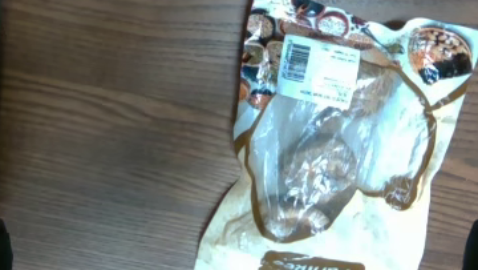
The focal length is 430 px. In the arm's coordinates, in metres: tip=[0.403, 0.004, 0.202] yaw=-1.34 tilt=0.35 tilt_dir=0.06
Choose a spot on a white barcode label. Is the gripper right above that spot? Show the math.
White barcode label: at (319, 64)
Spot straight below the gripper: (212, 106)
Gap right in the picture ~ 0.067 m
Gap up in the picture ~ 0.031 m
Picture right, in the arm's axes = (cos(yaw), sin(yaw)) = (cos(-1.34), sin(-1.34)) = (0.229, -0.973)
Picture up, in the arm's axes = (-sin(yaw), cos(yaw)) = (0.973, 0.229)
Move = gap right * picture right + gap up * picture up = 0.067 * (0.229, -0.973) + 0.031 * (0.973, 0.229) = (0.046, -0.058) m
New position = tip + move = (0.403, 0.004) + (0.046, -0.058) = (0.449, -0.054) m
Distance to move = sqrt(0.046**2 + (-0.058)**2) = 0.074 m
Lined up (within 0.02 m)? 0.074 >= 0.02, so no
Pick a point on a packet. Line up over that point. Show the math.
Packet: at (352, 91)
Spot straight below the gripper: (212, 106)
Gap right in the picture ~ 0.089 m
Gap up in the picture ~ 0.014 m
Picture right, in the arm's axes = (cos(yaw), sin(yaw)) = (cos(-1.34), sin(-1.34)) = (0.229, -0.973)
Picture up, in the arm's axes = (-sin(yaw), cos(yaw)) = (0.973, 0.229)
Move = gap right * picture right + gap up * picture up = 0.089 * (0.229, -0.973) + 0.014 * (0.973, 0.229) = (0.034, -0.083) m
New position = tip + move = (0.403, 0.004) + (0.034, -0.083) = (0.437, -0.079) m
Distance to move = sqrt(0.034**2 + (-0.083)**2) = 0.090 m
Already lined up (within 0.02 m)? 0.090 >= 0.02, so no
